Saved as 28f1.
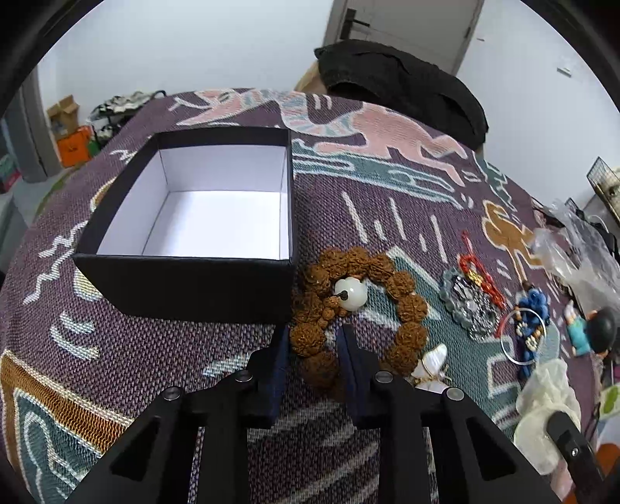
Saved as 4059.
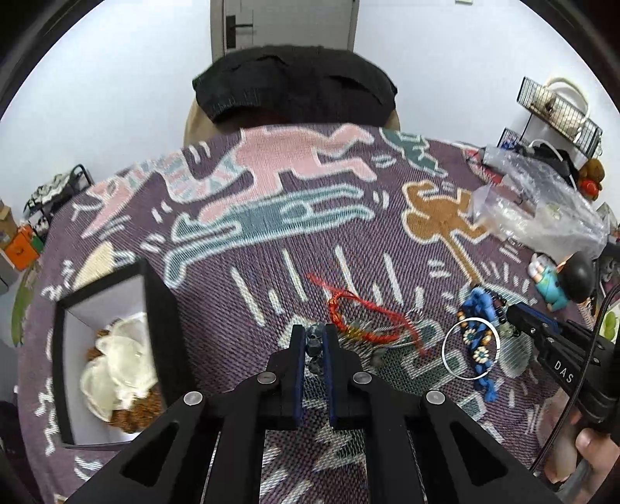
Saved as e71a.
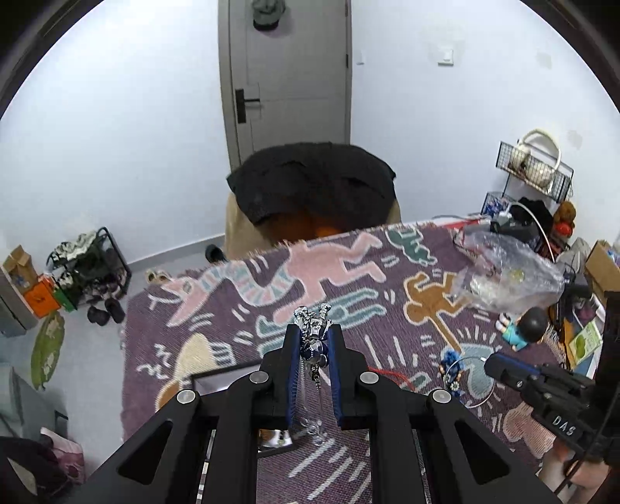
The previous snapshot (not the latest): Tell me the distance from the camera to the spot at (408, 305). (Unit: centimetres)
The camera is 19.2 centimetres from the spot at (408, 305).
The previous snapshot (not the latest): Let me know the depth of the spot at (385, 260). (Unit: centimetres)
21.9 centimetres from the camera.
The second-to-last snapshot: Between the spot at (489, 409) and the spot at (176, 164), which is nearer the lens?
The spot at (489, 409) is the nearer one.
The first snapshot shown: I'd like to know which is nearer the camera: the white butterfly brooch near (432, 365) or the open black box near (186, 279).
The open black box is in front.
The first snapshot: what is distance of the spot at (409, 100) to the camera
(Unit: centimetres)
43.3 centimetres from the camera.
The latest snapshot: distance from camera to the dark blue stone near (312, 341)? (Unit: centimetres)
That's 12.5 centimetres.
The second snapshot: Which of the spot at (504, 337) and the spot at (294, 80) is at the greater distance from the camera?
The spot at (294, 80) sits farther back.
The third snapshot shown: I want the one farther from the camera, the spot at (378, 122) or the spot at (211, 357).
I'd go with the spot at (378, 122).
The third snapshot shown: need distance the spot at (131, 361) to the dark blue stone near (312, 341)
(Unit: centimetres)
Roughly 37.6 centimetres.
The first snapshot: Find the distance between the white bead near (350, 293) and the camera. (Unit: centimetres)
That's 13.5 centimetres.
